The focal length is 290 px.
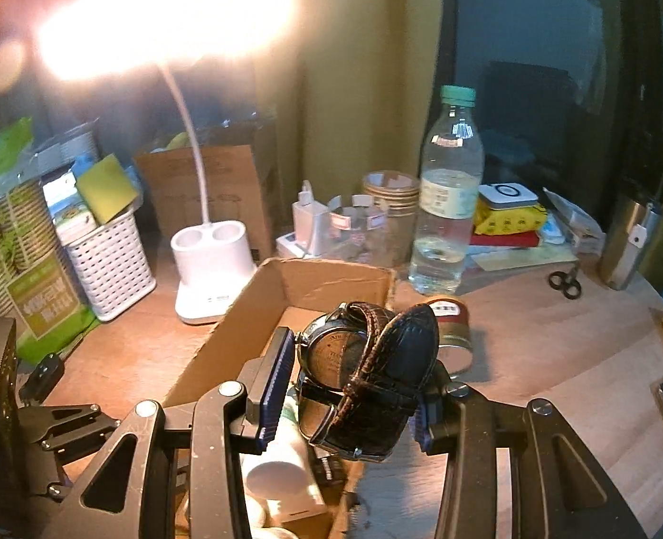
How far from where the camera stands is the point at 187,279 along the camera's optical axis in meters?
0.317

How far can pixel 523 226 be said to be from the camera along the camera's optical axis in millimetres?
367

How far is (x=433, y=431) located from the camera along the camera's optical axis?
0.223 ft

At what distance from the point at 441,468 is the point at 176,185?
39.8 cm

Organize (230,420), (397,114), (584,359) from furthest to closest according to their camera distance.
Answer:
(397,114) → (584,359) → (230,420)

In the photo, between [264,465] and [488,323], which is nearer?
[264,465]

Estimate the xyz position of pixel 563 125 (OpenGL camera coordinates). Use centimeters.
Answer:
(54.9, 33.6, -46.4)

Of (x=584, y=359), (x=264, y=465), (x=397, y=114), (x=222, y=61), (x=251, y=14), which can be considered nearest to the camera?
(x=264, y=465)

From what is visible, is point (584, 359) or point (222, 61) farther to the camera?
point (222, 61)

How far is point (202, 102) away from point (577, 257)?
2.119ft

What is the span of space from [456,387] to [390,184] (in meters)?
0.286

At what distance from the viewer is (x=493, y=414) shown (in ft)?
0.210

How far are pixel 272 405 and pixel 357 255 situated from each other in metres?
0.235

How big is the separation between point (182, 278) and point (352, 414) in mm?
307

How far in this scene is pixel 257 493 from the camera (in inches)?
4.81

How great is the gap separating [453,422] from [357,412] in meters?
0.030

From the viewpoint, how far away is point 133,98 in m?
0.314

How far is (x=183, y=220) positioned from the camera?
345 mm

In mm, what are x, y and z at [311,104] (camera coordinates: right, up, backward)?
(-29, 229, -363)

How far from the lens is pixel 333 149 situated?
1.315ft

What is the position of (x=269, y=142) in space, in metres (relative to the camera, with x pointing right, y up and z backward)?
(-0.083, 0.166, -0.355)

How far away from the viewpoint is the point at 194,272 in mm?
311

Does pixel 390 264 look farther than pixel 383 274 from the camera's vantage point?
Yes
